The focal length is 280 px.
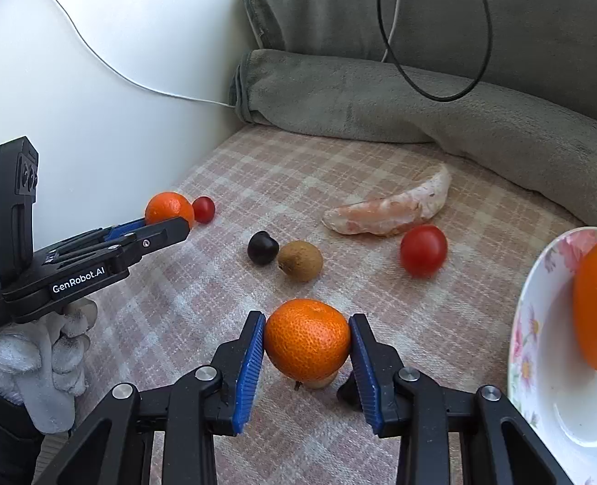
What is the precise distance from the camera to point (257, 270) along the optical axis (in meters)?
0.21

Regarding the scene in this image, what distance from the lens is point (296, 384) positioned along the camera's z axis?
150 mm

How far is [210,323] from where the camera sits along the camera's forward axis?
19.1cm

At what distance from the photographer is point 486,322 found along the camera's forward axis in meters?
0.14

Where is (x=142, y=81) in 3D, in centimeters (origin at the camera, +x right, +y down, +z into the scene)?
(-18.9, -19.6, 26.1)

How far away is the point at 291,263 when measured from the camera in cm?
18.3

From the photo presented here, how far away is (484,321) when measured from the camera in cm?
13.9

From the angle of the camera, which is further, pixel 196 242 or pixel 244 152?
pixel 244 152

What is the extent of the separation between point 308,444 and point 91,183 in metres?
0.34

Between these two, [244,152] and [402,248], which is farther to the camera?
[244,152]

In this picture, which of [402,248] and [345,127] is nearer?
[402,248]

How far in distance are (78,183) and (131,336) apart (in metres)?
0.20

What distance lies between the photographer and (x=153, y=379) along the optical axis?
17.3 cm

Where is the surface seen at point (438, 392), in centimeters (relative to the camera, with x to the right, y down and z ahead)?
(4.0, 4.3, 6.6)

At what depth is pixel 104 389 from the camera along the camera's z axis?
0.577ft

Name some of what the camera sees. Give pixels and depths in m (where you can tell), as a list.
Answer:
- brown kiwi-like fruit (301, 260): 0.181 m
- peeled citrus segment (389, 214): 0.186 m
- dark plum (262, 246): 0.207 m
- small brown fruit (323, 379)
- flowered white plate (531, 326): 0.104 m
- tangerine (308, 345): 0.101 m

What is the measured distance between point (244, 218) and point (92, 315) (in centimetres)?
15.7

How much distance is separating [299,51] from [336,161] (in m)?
0.18
